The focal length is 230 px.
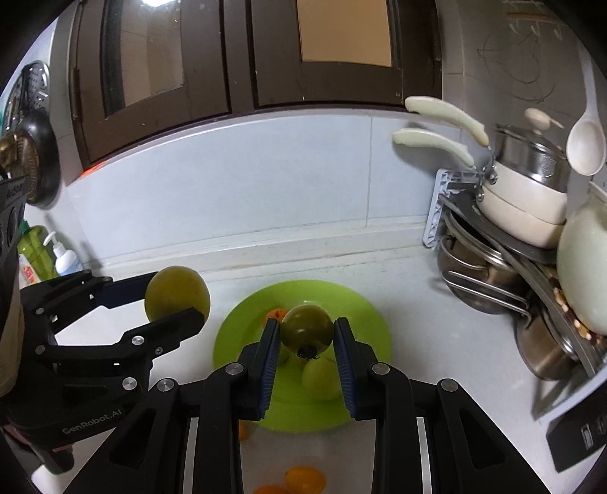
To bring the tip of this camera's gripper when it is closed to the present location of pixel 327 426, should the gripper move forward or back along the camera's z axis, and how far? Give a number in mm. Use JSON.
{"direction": "forward", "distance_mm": 60}

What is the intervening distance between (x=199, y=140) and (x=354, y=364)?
345mm

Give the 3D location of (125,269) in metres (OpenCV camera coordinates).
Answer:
(-0.382, 0.019, 0.383)

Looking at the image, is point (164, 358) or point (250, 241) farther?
point (250, 241)

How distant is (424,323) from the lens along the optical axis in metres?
0.297

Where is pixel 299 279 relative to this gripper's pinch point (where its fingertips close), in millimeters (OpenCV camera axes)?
(-14, -6, 259)

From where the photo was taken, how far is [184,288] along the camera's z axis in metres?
0.129

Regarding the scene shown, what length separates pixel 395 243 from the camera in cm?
42.9

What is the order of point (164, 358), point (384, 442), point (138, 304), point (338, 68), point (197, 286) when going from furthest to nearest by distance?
1. point (138, 304)
2. point (338, 68)
3. point (164, 358)
4. point (197, 286)
5. point (384, 442)

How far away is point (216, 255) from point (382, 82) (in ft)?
1.425

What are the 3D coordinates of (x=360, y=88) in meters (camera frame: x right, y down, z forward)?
(0.093, -0.297, 0.316)

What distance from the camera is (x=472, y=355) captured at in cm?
24.4

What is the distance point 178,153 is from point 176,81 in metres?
0.158

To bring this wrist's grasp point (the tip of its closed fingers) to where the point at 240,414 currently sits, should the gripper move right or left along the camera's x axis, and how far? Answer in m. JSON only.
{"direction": "left", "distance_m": 0.024}

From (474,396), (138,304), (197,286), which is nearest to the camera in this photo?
(197,286)

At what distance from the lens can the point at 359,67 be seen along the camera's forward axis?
0.953 ft

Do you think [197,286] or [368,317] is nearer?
[197,286]

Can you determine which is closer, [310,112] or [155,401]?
[155,401]

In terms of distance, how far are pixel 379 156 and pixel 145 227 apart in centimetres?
42.7

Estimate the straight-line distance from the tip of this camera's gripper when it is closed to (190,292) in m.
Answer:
0.075

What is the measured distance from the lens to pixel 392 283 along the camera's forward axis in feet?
1.200

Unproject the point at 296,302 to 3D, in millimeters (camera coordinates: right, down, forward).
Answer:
(-15, 60, 332)

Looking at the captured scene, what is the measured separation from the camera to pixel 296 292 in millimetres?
342

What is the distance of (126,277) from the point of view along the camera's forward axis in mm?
392

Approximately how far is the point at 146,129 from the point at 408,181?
1.599ft

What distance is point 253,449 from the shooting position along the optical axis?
0.597 ft

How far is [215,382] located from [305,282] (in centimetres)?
28.2
